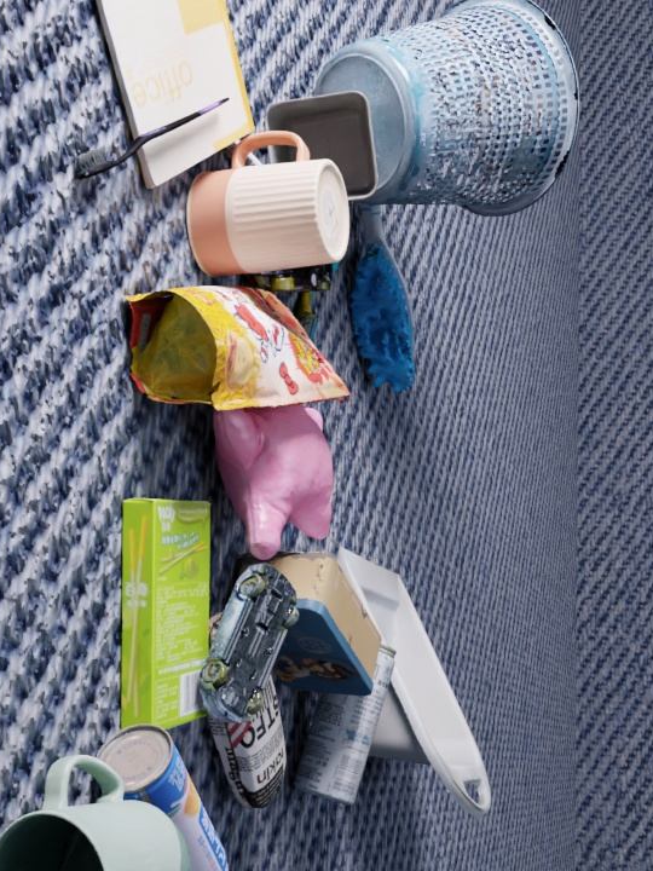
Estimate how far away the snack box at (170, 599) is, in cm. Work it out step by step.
Opposite edges: (166, 499), (164, 727)
Real size parallel to the image plane ~ 15.9 cm
Size in the image = sqrt((166 - 164)**2 + (727 - 499)**2) = 228 px
Focal length ~ 1110 px
Depth = focal length * real size / size in the image = 1110 * 15.9 / 228 = 77.4 cm
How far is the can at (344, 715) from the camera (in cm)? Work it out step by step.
Opposite edges: (382, 645), (336, 801)
Real size parallel to the image plane ~ 15.0 cm
Size in the image = sqrt((382 - 336)**2 + (801 - 645)**2) = 163 px
Depth = focal length * real size / size in the image = 1110 * 15.0 / 163 = 102.1 cm
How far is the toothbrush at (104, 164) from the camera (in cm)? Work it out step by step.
Opposite edges: (75, 159), (229, 99)
Real size parallel to the image plane ~ 11.4 cm
Size in the image = sqrt((229 - 75)**2 + (159 - 99)**2) = 165 px
Depth = focal length * real size / size in the image = 1110 * 11.4 / 165 = 76.7 cm
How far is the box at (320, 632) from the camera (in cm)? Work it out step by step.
Opposite edges: (322, 552), (322, 693)
Real size parallel to the image plane ~ 12.0 cm
Size in the image = 693 - 552 = 141 px
Depth = focal length * real size / size in the image = 1110 * 12.0 / 141 = 94.5 cm
